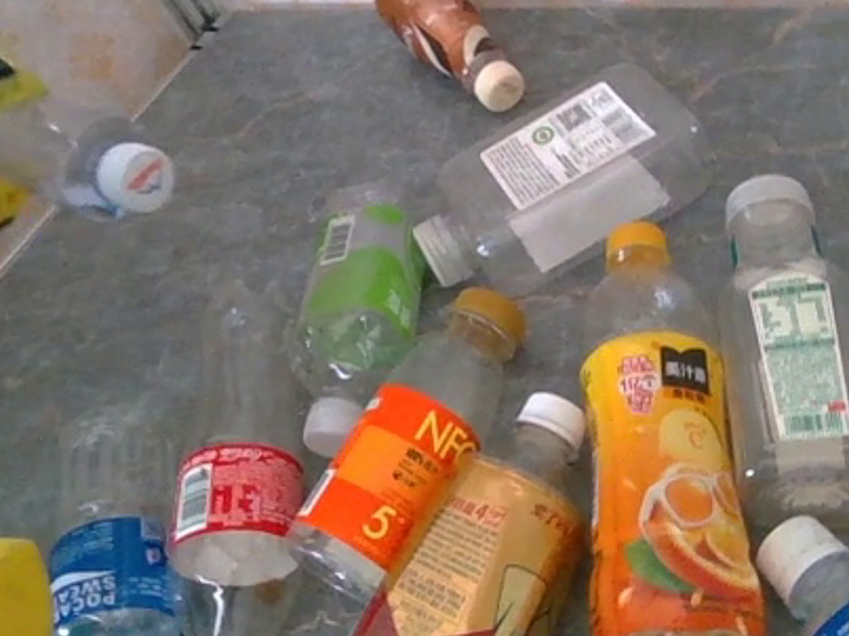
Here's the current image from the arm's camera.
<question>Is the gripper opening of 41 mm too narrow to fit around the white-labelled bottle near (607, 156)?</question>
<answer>Yes</answer>
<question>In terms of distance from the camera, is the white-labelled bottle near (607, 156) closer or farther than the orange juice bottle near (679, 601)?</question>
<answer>Farther</answer>
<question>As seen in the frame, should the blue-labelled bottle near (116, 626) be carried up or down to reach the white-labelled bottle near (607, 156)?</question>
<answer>Up</answer>
